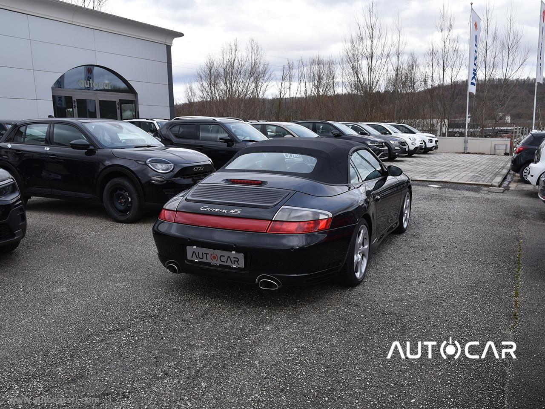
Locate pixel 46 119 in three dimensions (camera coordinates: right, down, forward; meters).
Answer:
(-3.95, -1.48, 7.91)

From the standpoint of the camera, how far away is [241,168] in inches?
189

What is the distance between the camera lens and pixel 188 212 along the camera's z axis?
402 centimetres

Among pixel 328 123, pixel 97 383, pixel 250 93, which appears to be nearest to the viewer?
pixel 97 383

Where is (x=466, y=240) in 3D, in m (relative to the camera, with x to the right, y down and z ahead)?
(2.68, 0.50, 6.25)

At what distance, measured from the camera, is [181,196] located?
4.38 meters

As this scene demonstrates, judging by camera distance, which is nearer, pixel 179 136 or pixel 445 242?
pixel 445 242

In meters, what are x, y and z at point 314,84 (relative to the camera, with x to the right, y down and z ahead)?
(3.50, -10.05, 37.84)

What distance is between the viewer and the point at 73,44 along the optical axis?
20297 mm

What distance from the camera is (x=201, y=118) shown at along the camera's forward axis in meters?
11.3

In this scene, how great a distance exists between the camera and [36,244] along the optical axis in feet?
19.6

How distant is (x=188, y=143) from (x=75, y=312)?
7.50 m

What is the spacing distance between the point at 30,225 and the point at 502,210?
27.1 ft

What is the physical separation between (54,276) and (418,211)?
613 centimetres

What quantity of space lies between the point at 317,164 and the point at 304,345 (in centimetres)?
190

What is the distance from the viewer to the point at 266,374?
2.91m

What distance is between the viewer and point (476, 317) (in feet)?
12.3

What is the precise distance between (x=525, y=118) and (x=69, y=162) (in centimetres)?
3518

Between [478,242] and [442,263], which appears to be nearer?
[442,263]

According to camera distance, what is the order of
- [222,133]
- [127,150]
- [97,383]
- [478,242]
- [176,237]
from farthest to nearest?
[222,133]
[127,150]
[478,242]
[176,237]
[97,383]

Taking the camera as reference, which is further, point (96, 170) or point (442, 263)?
point (96, 170)

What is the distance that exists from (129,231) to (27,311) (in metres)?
2.79

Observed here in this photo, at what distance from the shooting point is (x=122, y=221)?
7.18 metres
